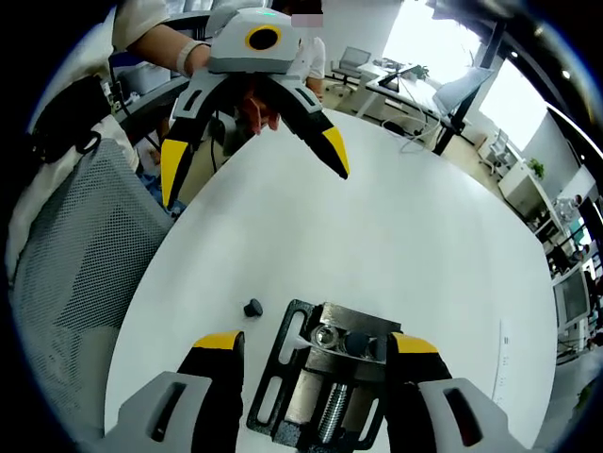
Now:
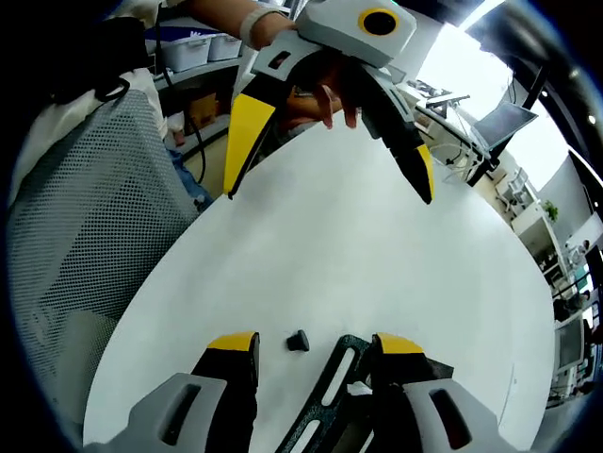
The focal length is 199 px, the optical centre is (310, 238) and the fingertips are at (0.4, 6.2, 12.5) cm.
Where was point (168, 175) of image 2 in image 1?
[145, 198]
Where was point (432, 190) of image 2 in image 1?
[347, 166]
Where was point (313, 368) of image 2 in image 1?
[269, 331]
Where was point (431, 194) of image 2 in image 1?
[346, 170]
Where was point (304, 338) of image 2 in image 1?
[256, 305]
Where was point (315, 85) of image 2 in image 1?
[242, 101]
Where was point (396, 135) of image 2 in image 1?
[306, 126]
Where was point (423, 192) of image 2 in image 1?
[339, 170]
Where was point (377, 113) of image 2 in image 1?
[288, 112]
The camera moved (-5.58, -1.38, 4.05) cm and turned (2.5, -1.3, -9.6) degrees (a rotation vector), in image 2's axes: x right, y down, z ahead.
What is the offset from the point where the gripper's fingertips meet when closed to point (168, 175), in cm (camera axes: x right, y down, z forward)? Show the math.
Match in image 1: (145, 198)
Lens distortion: too large to triangulate
Estimated depth ≈ 15.2 cm
Right of the camera ≈ -14.0 cm
Down from the camera ≈ -6.3 cm
Offset = (right, down, depth) − fingertips = (-14.0, -6.3, 15.2) − (0.4, 6.2, 12.5) = (-14.4, -12.5, 2.7) cm
Between the fingers? no
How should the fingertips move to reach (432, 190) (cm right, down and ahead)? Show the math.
Match in image 1: (347, 166)
Lens distortion: too large to triangulate
Estimated depth ≈ 14.3 cm
Right of the camera ≈ 10.4 cm
Down from the camera ≈ -4.2 cm
Offset = (right, down, depth) − fingertips = (10.4, -4.2, 14.3) − (0.4, 6.2, 12.5) = (10.0, -10.4, 1.8) cm
Between the fingers? no
